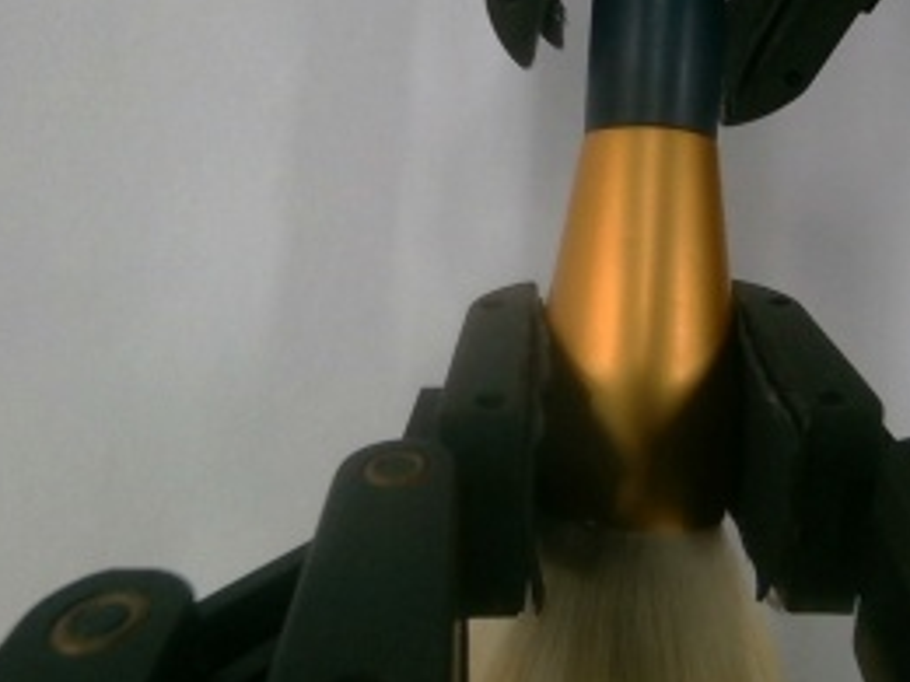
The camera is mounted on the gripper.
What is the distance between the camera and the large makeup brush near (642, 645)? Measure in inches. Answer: ~2.7 in
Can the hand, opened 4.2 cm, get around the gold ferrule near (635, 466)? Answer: yep
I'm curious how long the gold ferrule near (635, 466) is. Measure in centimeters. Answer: ~4.0 cm
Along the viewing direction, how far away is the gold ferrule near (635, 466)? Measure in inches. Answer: ~2.9 in
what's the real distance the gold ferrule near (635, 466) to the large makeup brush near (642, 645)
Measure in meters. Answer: ~0.016 m
